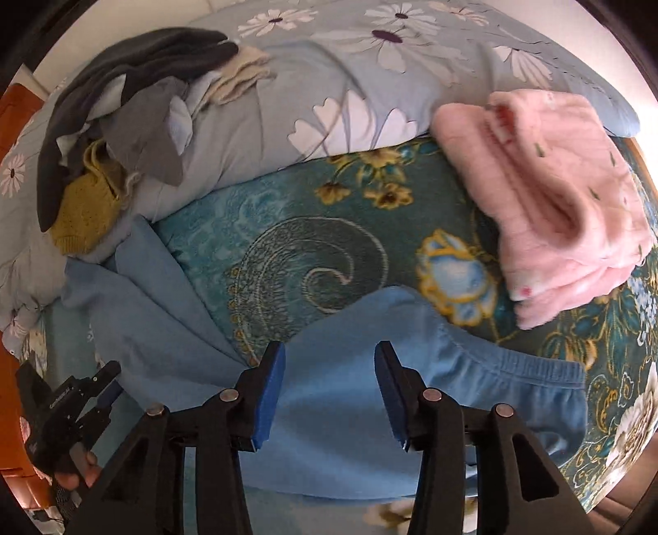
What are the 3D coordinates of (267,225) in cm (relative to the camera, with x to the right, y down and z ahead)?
(-5.9, -5.5, 23.5)

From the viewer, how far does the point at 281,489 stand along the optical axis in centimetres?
14.3

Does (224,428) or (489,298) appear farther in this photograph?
(489,298)

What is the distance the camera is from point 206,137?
0.22m

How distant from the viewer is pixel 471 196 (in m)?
0.19

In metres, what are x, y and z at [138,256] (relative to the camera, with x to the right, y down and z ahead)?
(-0.241, -0.034, 0.254)

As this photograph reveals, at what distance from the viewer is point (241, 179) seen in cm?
24.6

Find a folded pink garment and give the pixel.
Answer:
(551, 206)

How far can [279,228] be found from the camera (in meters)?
0.23

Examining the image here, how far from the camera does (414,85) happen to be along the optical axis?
0.19 m

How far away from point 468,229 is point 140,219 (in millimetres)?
370

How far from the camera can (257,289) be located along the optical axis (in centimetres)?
22.2

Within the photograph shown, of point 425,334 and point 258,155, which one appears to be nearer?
point 425,334

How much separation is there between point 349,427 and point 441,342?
0.09m

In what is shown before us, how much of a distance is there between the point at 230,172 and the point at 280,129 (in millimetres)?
69

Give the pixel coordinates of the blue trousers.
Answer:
(354,395)

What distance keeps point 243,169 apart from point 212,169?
1.37 inches

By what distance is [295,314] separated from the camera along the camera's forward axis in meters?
0.21

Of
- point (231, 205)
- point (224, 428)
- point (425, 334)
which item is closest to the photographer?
point (224, 428)
